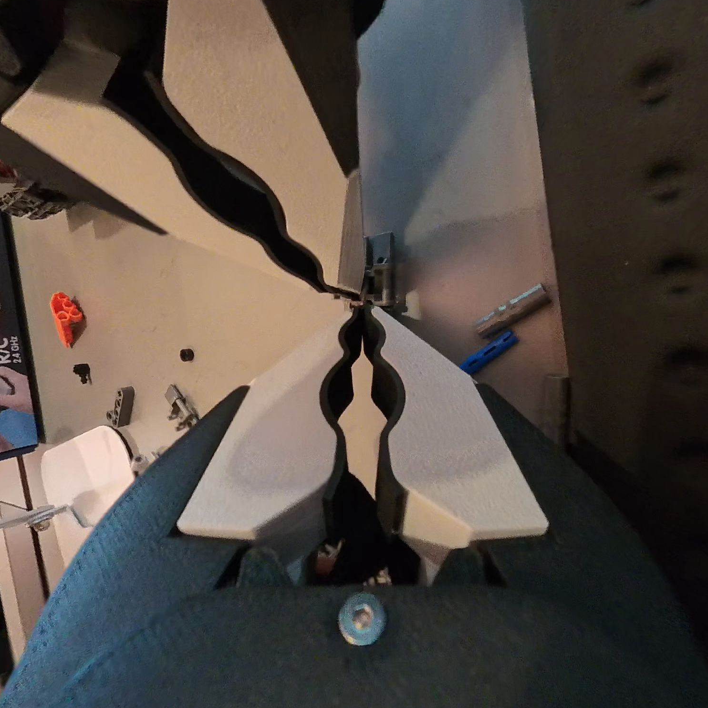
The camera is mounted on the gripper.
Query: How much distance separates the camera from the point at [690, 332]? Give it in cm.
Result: 8.5 cm.
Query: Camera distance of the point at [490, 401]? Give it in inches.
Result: 3.5 in.
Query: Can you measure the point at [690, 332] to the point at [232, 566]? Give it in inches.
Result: 4.2 in.
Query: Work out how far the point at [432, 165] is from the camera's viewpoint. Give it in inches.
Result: 5.3 in.
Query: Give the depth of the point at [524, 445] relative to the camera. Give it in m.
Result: 0.077 m.
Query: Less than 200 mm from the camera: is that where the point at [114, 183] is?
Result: Yes.
